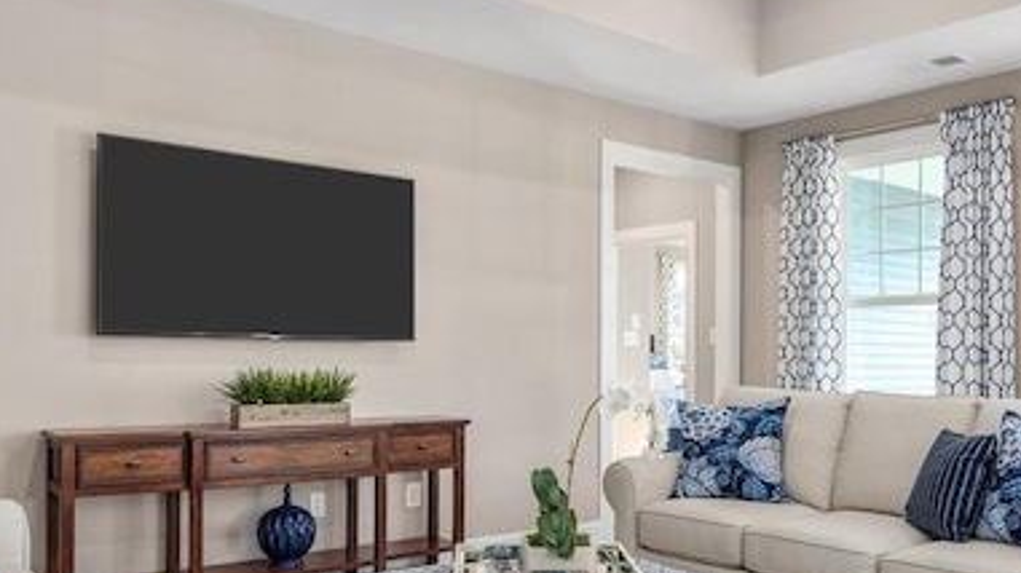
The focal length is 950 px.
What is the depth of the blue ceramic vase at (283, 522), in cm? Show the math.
Endpoints: (287, 485), (287, 568)
Actual size: about 35.8 cm
Size in pixels = 568 - 485 = 83 px
Depth = focal length * actual size / size in pixels = 950 * 35.8 / 83 = 409.8 cm
